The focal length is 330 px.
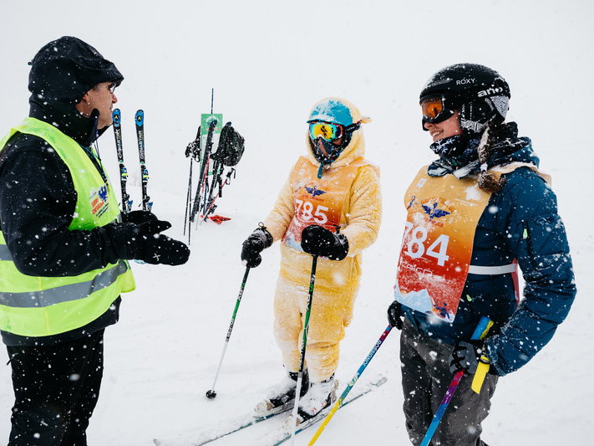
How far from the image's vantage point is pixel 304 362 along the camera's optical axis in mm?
2574

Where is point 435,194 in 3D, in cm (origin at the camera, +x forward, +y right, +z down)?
(177, 74, -15)

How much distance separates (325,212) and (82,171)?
1519 millimetres

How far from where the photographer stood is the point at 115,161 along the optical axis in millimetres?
22231

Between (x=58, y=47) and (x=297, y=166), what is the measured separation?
164cm

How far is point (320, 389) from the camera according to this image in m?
2.59

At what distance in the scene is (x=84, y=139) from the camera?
5.51ft

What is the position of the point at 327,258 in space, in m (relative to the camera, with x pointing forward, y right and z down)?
(2.43, 0.23, 0.27)

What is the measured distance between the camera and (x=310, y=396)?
8.48 feet

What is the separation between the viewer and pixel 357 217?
2330 mm

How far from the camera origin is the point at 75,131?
161 centimetres

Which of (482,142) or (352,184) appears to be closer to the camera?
(482,142)

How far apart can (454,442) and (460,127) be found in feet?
5.13

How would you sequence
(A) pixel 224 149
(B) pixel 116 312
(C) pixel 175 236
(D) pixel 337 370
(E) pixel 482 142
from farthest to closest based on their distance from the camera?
1. (A) pixel 224 149
2. (C) pixel 175 236
3. (D) pixel 337 370
4. (B) pixel 116 312
5. (E) pixel 482 142

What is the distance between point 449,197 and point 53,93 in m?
1.97

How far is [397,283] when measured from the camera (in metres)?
1.99

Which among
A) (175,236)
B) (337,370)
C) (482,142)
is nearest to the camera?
(482,142)

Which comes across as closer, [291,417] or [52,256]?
[52,256]

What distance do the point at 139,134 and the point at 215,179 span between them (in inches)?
113

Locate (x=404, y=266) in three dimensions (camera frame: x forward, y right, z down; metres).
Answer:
(1.91, 0.62, 0.25)

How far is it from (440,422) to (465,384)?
0.86 feet

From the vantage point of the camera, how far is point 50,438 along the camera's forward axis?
5.04 ft

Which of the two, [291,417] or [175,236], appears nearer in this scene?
[291,417]
